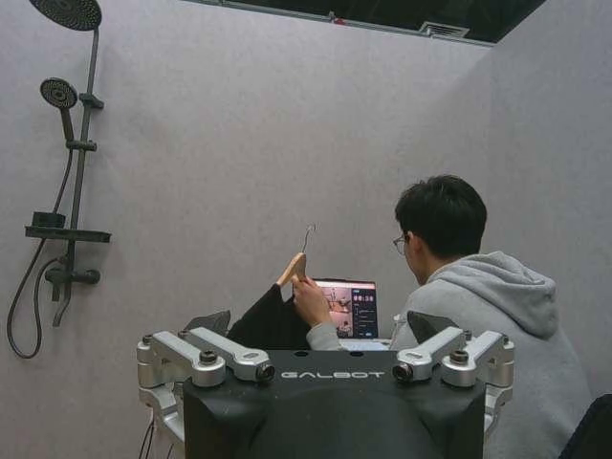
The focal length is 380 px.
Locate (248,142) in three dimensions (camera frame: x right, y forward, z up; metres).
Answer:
(-0.242, 1.678, 0.401)

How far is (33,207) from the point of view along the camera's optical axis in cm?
153.5

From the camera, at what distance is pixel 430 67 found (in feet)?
5.993

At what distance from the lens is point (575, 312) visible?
4.263 feet

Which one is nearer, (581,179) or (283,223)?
(581,179)

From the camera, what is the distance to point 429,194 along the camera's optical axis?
2.743 feet

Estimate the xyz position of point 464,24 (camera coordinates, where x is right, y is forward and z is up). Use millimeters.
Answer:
(1906, 4392, 2457)

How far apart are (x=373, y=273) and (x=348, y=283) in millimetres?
239

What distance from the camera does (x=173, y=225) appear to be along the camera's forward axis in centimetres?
161.0

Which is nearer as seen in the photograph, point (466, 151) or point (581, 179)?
point (581, 179)

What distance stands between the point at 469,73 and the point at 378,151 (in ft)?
2.079

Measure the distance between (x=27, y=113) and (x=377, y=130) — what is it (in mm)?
1518

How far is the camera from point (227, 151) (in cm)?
166.2

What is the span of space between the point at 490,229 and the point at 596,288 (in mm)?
586

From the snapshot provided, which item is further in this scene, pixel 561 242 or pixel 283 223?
pixel 283 223

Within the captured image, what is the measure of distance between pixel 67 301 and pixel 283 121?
46.18 inches

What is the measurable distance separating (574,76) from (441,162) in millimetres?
590

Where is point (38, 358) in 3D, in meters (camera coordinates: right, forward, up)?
(-1.065, 1.503, -0.508)

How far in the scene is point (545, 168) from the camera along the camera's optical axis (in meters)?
1.480

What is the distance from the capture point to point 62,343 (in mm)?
1518

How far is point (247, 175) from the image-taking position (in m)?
1.668
